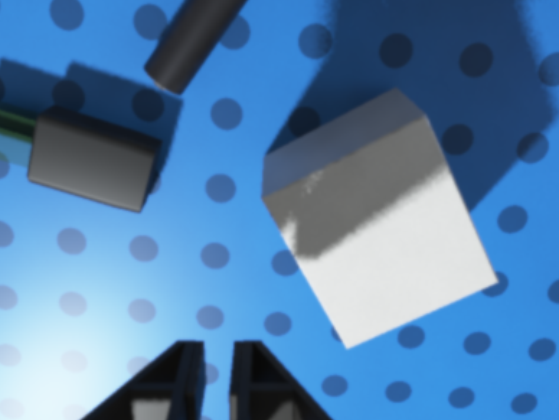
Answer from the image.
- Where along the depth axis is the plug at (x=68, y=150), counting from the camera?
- 13.9 cm
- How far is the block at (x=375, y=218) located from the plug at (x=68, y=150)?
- 7.0 cm
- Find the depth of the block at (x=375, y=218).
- 12.4 cm
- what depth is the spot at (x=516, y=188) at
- 15.6 cm
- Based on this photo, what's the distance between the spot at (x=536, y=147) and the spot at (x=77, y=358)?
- 13.5 cm
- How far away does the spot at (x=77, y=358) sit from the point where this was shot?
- 17.3 cm
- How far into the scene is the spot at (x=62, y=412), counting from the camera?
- 17.9 cm
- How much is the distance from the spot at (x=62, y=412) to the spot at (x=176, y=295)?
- 5.4 cm
